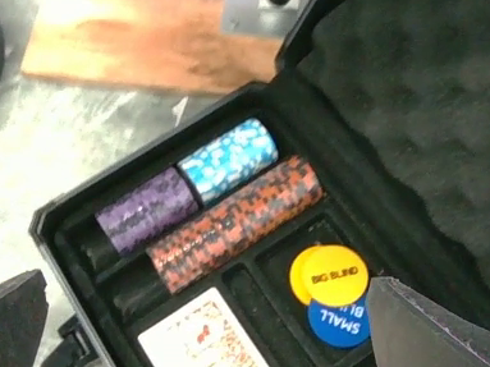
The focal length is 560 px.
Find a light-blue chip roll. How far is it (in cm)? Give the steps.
Location: (229, 157)
Edges: (191, 185), (269, 134)
Size in pixels = √((269 - 191)² + (185 - 134)²) = 93 px
Actual size ≈ 7.0 cm
Distance = focal length × actual size / size in pixels = 560 × 7.0 / 93 = 42.2 cm
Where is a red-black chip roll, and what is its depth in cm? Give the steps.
Location: (236, 225)
Edges: (158, 273), (314, 174)
Size in pixels = √((314 - 158)² + (273 - 174)²) = 185 px
Actual size ≈ 13.3 cm
Distance = focal length × actual size / size in pixels = 560 × 13.3 / 185 = 40.3 cm
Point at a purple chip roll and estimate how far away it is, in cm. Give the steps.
Location: (146, 209)
Edges: (108, 237), (189, 186)
Size in pixels = √((189 - 108)² + (237 - 186)²) = 96 px
Actual size ≈ 6.9 cm
Distance = focal length × actual size / size in pixels = 560 × 6.9 / 96 = 40.2 cm
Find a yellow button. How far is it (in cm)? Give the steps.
Location: (328, 274)
Edges: (303, 276), (369, 276)
Size in pixels = 369 - 303 = 66 px
Actual size ≈ 4.7 cm
Distance = focal length × actual size / size in pixels = 560 × 4.7 / 66 = 39.9 cm
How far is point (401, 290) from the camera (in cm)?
12.7
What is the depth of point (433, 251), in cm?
36.5
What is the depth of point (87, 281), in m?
0.393
